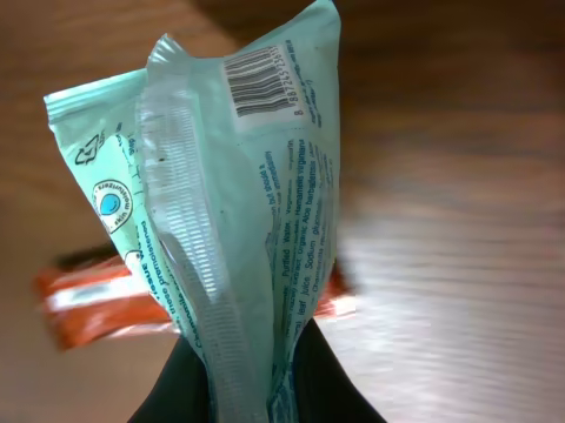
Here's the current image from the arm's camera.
### If the picture loses rows of pixels from its bottom, does the barcode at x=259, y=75 outlast the orange snack packet at x=99, y=303?
yes

### Of the orange snack packet at x=99, y=303 and the barcode, how many sit further left in the photo than the barcode: one or none?
one

### Which direction, left or right, would the barcode need to go to end up on the other side of the orange snack packet at x=99, y=303 as seen by the camera?
left

### If a second camera were placed far out along the first camera's view direction, facing back at it, which object would it see as closer, the barcode or the orange snack packet at x=99, y=303?
the orange snack packet

